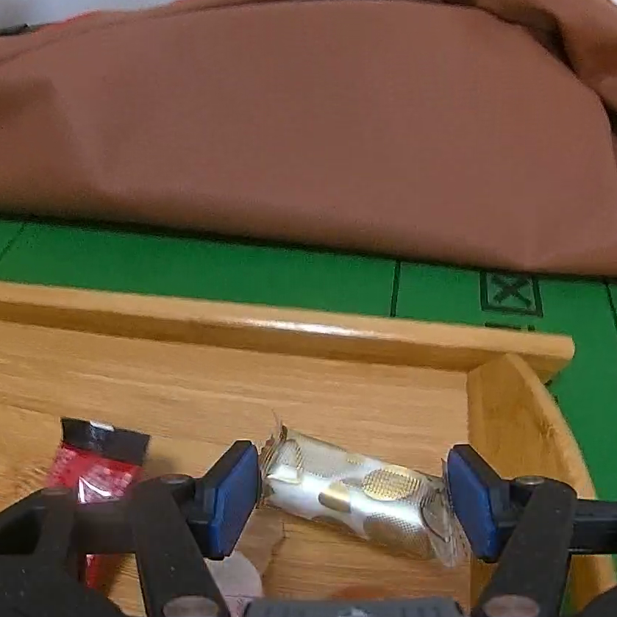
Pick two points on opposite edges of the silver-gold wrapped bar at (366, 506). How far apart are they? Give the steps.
True size ≈ 2.1 cm
Edge pixels: (357, 535), (381, 460)
Apparent size = sqrt((381 - 357)^2 + (535 - 460)^2) = 79 px
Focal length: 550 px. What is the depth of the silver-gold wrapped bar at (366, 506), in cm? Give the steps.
Depth = focal length * true size / apparent size = 550 * 2.1 / 79 = 14.6 cm
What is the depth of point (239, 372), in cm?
21.7
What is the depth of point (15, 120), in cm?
27.0
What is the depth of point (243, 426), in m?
0.201
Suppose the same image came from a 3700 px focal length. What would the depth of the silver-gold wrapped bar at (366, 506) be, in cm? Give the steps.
Depth = focal length * true size / apparent size = 3700 * 2.1 / 79 = 98.4 cm
